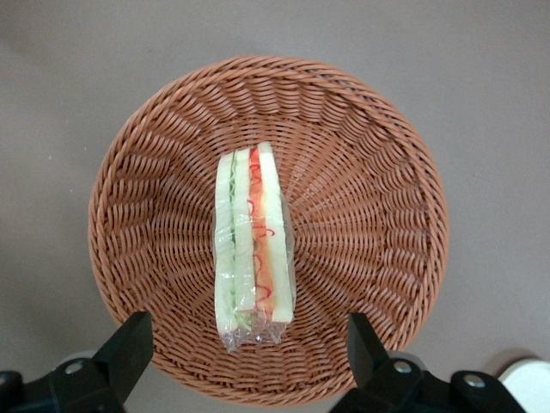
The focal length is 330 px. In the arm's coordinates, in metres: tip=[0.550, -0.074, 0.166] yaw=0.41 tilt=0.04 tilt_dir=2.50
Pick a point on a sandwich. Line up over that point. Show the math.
Sandwich: pixel (253, 249)
Spot straight below the gripper: (258, 286)
Error right in the image ≈ -0.004 m
Error up in the image ≈ 0.019 m
Image right, in the arm's axes = (cos(yaw), sin(yaw)) = (cos(0.41), sin(0.41)) = (0.917, 0.399)
Image up, in the arm's axes = (-sin(yaw), cos(yaw)) = (-0.399, 0.917)
Move = error right × image right + error up × image up = -0.004 × (0.917, 0.399) + 0.019 × (-0.399, 0.917) = (-0.011, 0.016) m
Goal = tip + move = (0.550, -0.074) + (-0.011, 0.016) = (0.539, -0.058) m
Distance to move = √((-0.011)² + 0.016²) = 0.019 m
Lined up already (within 0.02 m)? 0.019 < 0.02, so yes
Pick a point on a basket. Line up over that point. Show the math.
Basket: pixel (155, 206)
Spot straight below the gripper: (258, 286)
Error right in the image ≈ -0.104 m
Error up in the image ≈ 0.037 m
Image right, in the arm's axes = (cos(yaw), sin(yaw)) = (cos(0.41), sin(0.41)) = (0.917, 0.399)
Image up, in the arm's axes = (-sin(yaw), cos(yaw)) = (-0.399, 0.917)
Move = error right × image right + error up × image up = -0.104 × (0.917, 0.399) + 0.037 × (-0.399, 0.917) = (-0.110, -0.008) m
Goal = tip + move = (0.550, -0.074) + (-0.110, -0.008) = (0.440, -0.082) m
Distance to move = √((-0.110)² + (-0.008)²) = 0.110 m
Lined up already (within 0.02 m)? 0.110 ≥ 0.02, so no
